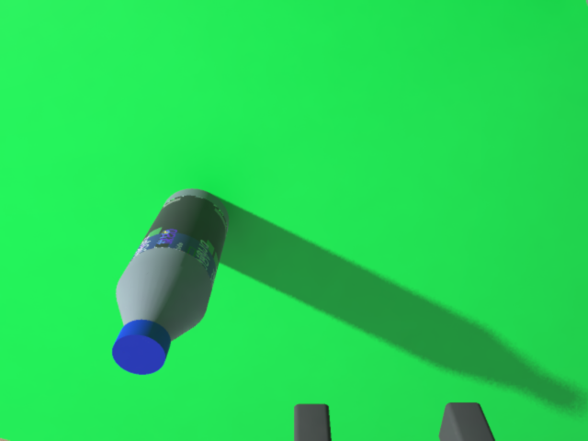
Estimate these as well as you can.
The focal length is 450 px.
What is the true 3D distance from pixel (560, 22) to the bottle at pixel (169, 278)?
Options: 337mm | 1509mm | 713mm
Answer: 337mm
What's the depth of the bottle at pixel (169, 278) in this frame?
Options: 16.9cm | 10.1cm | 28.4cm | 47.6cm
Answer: 28.4cm
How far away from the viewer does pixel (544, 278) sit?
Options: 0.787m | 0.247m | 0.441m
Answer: 0.441m
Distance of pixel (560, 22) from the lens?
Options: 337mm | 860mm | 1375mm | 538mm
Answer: 337mm
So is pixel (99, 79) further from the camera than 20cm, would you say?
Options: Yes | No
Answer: Yes
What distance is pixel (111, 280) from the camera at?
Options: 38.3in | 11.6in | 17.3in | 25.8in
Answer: 17.3in
